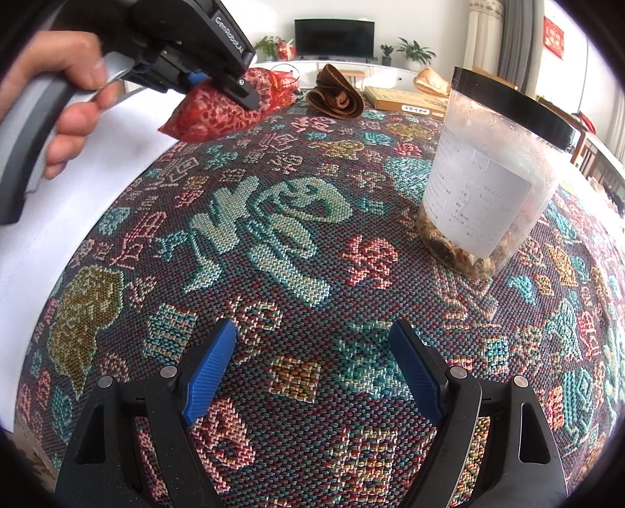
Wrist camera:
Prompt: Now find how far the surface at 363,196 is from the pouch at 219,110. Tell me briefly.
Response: I get 0.134m.

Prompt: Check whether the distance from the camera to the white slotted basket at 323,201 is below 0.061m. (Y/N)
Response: This photo doesn't show any white slotted basket.

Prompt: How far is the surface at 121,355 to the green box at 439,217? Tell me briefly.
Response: I can't spot any green box.

